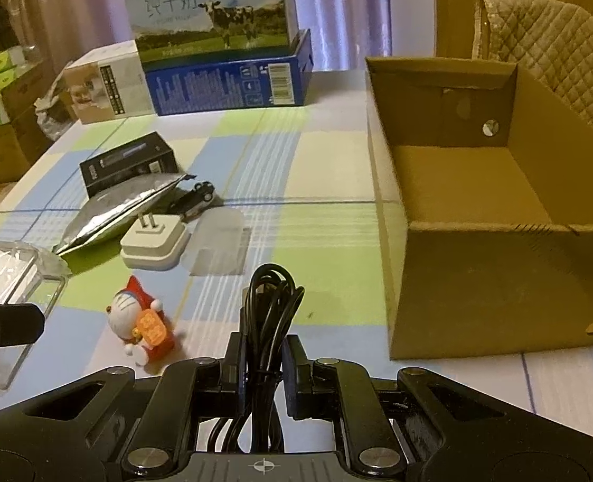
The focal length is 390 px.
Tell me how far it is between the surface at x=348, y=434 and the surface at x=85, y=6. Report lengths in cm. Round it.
approximately 202 centimetres
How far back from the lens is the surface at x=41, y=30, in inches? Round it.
approximately 59 inches
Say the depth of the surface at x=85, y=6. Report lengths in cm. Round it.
approximately 142 centimetres
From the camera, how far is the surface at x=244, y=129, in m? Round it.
approximately 0.61 metres
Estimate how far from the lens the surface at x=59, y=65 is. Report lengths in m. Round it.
approximately 1.60 metres
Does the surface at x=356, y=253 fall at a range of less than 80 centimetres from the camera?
yes
